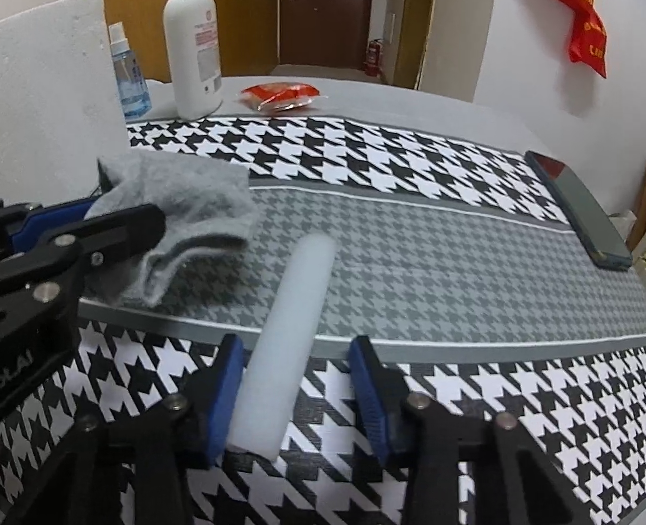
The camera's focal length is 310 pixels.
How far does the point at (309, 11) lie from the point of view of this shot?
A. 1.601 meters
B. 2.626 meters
B. 2.626 meters
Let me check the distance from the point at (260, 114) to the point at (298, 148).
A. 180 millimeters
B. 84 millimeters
B. 84 millimeters
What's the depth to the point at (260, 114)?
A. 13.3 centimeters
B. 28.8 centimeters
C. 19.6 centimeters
B. 28.8 centimeters
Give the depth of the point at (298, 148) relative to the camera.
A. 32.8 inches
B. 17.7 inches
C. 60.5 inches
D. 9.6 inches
D. 9.6 inches
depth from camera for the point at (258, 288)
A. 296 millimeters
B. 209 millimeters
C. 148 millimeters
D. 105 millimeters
C. 148 millimeters
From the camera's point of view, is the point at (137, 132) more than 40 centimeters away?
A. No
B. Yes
A. No
